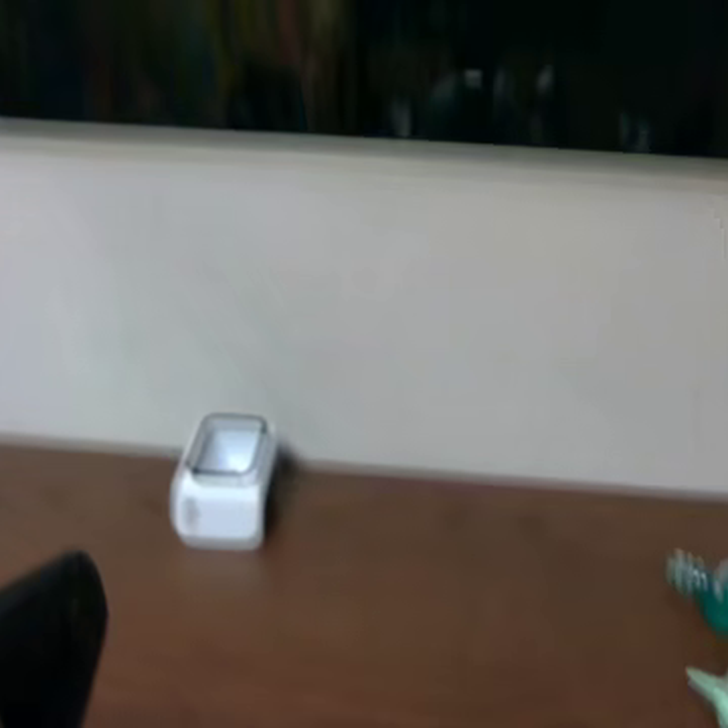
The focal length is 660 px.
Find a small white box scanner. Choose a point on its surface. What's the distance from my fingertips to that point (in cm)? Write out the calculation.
Where the fingertips would meet: pixel (421, 602), depth ~ 9.5 cm
Small white box scanner: pixel (229, 458), depth ~ 67.9 cm
Ahead = object depth - fingertip depth = 67.9 - 9.5 = 58.4 cm
Right of the fingertips ~ -20.0 cm
Down from the fingertips ~ 6.5 cm
Distance = sqrt(ahead**2 + right**2 + down**2) = sqrt(58.4**2 + (-20.0)**2 + 6.5**2) = 62.1 cm
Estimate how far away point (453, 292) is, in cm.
71.6
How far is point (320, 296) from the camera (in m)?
0.73
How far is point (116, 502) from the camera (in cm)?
71.5
